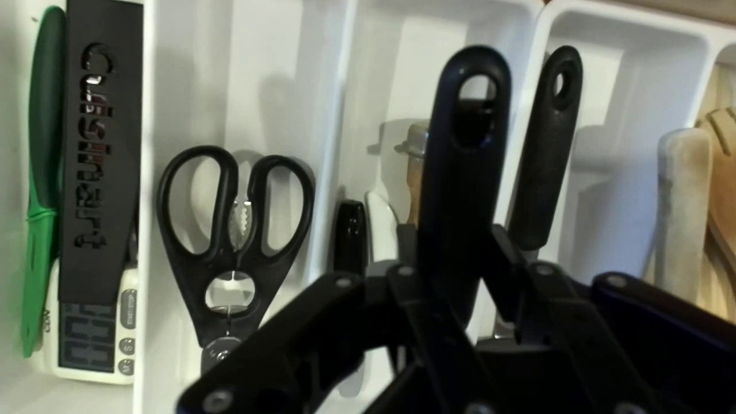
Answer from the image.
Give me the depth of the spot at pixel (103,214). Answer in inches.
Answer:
10.1
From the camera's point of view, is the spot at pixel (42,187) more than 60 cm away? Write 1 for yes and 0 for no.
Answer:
0
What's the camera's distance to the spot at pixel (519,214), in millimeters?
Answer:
252
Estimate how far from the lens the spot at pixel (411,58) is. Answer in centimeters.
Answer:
25.5
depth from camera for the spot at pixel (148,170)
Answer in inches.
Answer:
8.9
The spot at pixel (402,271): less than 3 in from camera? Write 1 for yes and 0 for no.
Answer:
0
